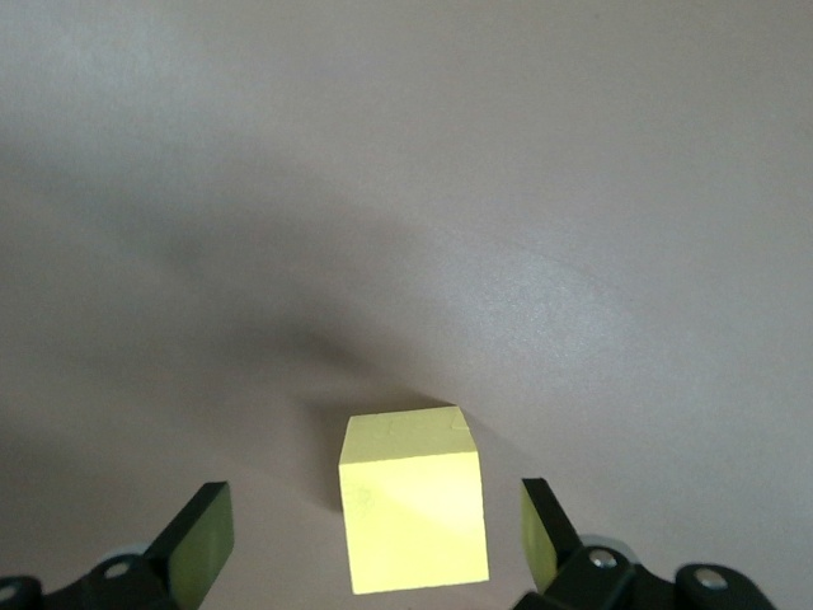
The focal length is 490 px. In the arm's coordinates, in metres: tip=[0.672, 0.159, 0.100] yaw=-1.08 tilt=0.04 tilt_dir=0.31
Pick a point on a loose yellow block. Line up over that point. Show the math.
Loose yellow block: pixel (414, 514)
Going straight down, the gripper lands at: (386, 402)
Error right in the image ≈ 0.013 m
Error up in the image ≈ -0.031 m
Image right, in the arm's axes = (cos(yaw), sin(yaw)) = (cos(-1.08), sin(-1.08)) = (0.471, -0.882)
Image up, in the arm's axes = (-sin(yaw), cos(yaw)) = (0.882, 0.471)
Move = error right · image right + error up · image up = 0.013 · (0.471, -0.882) + (-0.031) · (0.882, 0.471) = (-0.021, -0.026) m
New position = tip + move = (0.672, 0.159) + (-0.021, -0.026) = (0.651, 0.133) m
Length of the move = √((-0.021)² + (-0.026)²) = 0.033 m
Already lined up (within 0.02 m)? 0.033 ≥ 0.02, so no
